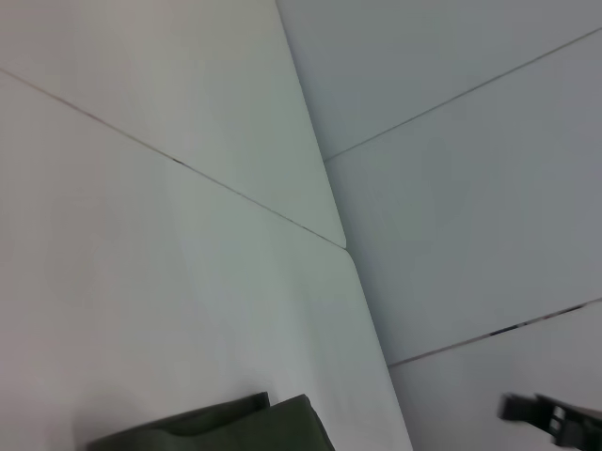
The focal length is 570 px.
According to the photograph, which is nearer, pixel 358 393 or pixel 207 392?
pixel 207 392

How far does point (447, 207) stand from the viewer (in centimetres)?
92.7

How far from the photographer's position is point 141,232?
45.7 cm

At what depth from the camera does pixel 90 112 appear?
45.7 centimetres

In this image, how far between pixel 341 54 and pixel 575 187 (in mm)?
466

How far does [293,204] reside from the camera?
0.81 m

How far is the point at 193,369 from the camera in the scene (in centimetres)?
44.7

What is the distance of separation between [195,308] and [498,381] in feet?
1.81

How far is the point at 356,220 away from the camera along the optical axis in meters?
0.99

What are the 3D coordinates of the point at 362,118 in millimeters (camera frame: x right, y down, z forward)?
(120, -197, 1021)

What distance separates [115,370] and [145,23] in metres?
0.39

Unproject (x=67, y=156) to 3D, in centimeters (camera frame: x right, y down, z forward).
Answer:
(-16.3, -5.2, 41.3)

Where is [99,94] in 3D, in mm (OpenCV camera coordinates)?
(-161, -112, 477)

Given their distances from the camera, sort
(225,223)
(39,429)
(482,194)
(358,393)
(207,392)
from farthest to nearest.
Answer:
(482,194), (358,393), (225,223), (207,392), (39,429)

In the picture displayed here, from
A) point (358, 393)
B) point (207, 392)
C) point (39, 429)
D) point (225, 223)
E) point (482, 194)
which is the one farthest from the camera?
point (482, 194)

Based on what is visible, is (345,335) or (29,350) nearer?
(29,350)

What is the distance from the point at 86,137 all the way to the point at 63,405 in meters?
0.21

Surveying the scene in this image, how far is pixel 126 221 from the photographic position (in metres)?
0.45

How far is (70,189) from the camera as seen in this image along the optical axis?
403mm

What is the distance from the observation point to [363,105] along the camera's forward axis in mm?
1024

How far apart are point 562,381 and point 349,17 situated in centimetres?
71.1

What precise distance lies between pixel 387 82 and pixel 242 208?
49.2 centimetres

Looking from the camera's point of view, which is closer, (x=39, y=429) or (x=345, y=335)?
(x=39, y=429)
